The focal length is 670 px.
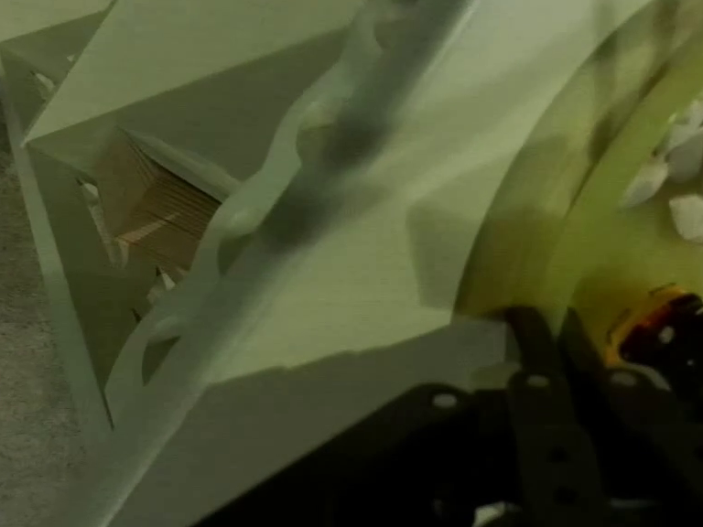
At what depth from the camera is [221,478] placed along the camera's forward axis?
0.150 metres

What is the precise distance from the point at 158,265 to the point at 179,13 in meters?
0.171

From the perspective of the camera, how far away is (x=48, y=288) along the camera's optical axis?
28.6 cm

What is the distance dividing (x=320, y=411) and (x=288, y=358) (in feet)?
0.057

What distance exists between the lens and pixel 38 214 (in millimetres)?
344

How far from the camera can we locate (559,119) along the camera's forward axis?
14.7cm

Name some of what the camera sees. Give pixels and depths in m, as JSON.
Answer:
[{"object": "brownish box", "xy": [158, 202], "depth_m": 0.366}]

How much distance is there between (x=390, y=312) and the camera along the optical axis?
151mm

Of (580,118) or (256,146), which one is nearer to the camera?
(580,118)

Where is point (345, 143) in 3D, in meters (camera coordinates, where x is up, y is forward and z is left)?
(0.024, 0.135, 0.001)

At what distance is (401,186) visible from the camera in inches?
5.45

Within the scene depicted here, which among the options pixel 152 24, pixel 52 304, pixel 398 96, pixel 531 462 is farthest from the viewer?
pixel 152 24

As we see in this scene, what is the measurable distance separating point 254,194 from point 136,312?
0.117m

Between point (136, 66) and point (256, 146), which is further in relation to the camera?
point (256, 146)

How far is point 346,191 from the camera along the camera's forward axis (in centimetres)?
13.4

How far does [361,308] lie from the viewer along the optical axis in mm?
147

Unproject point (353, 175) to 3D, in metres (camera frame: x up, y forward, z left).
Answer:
(0.017, 0.133, -0.001)

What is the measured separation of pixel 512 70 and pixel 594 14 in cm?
2.2
